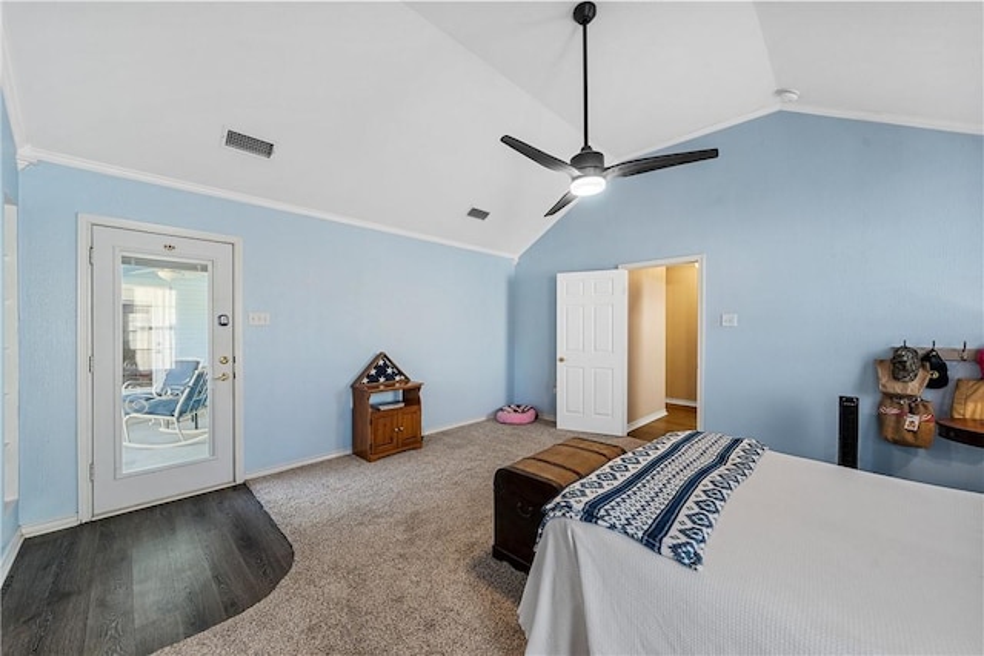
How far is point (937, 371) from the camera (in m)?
2.861
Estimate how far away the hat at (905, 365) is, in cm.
289.6
